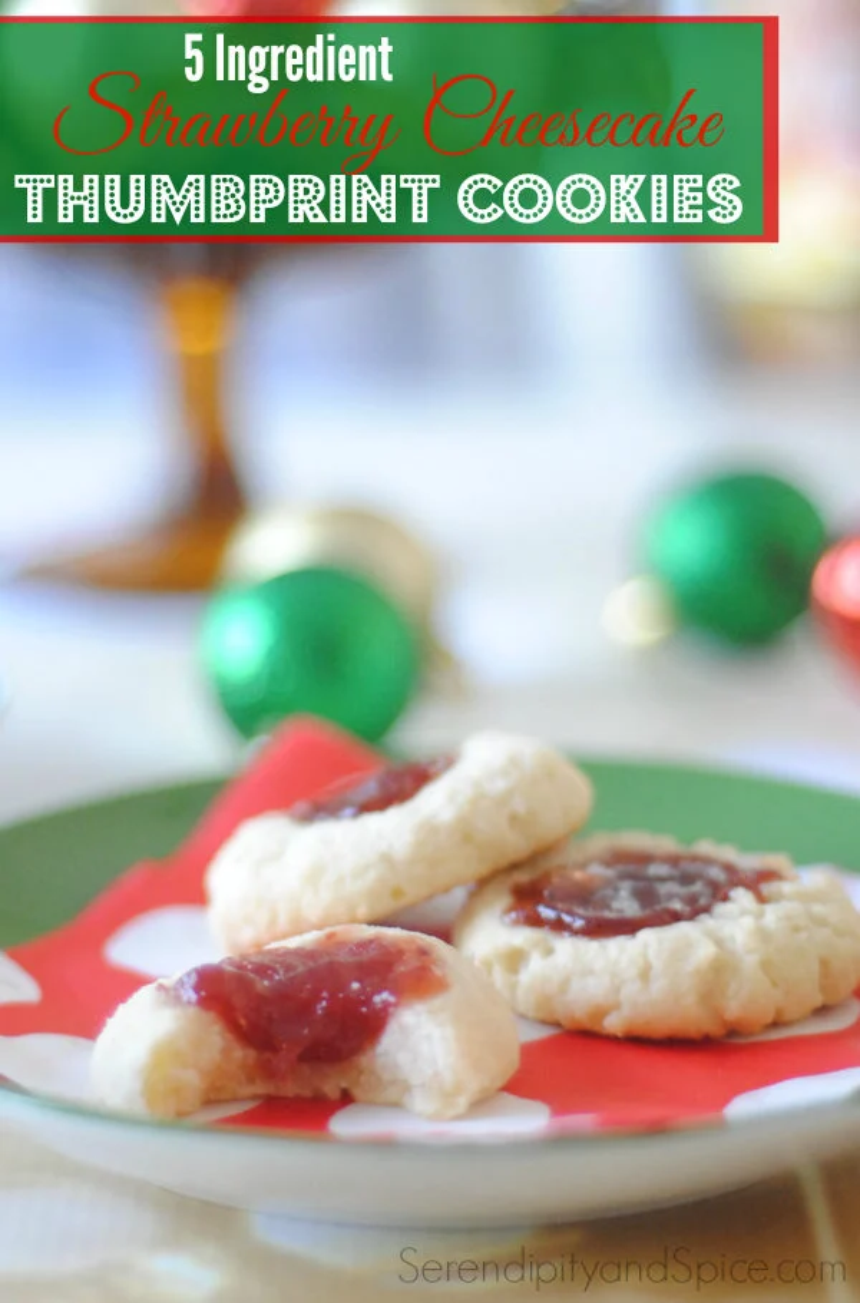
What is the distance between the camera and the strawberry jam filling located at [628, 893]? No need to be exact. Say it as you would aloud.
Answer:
thirty centimetres
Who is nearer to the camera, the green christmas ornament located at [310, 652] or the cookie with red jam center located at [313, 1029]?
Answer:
the cookie with red jam center
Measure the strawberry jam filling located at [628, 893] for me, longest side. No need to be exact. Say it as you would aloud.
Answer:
three centimetres
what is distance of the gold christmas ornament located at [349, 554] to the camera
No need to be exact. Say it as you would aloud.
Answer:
forty-seven centimetres
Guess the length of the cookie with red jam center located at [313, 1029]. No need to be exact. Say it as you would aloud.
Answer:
four centimetres
